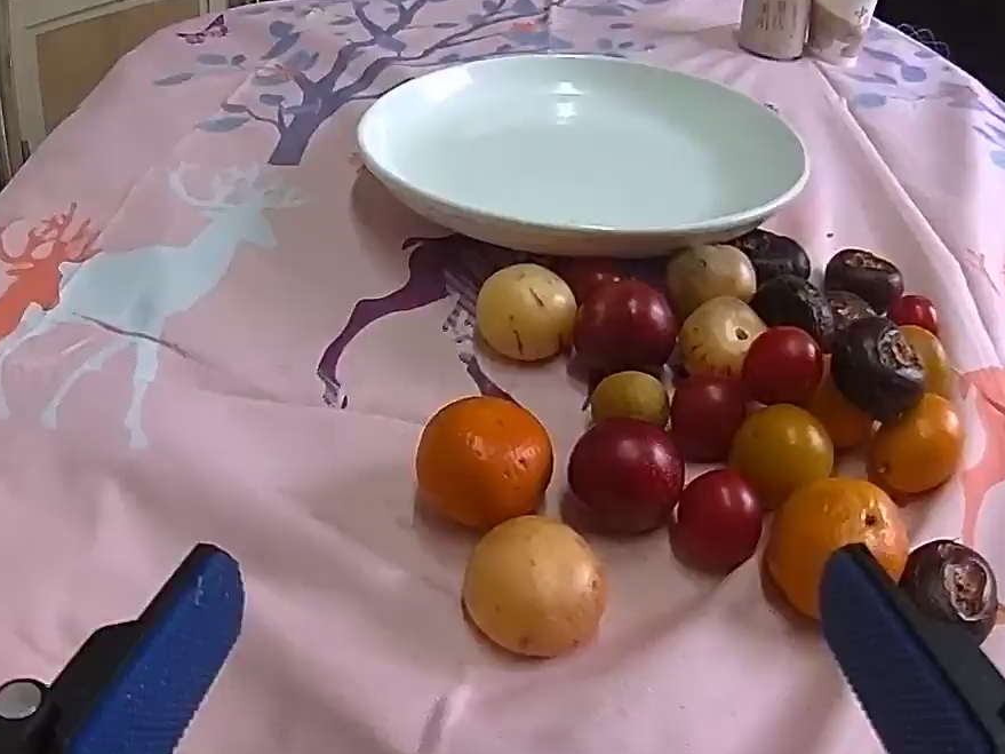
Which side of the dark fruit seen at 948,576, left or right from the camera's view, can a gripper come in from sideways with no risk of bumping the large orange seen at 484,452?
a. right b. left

a

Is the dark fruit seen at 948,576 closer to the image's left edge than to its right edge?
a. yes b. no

b

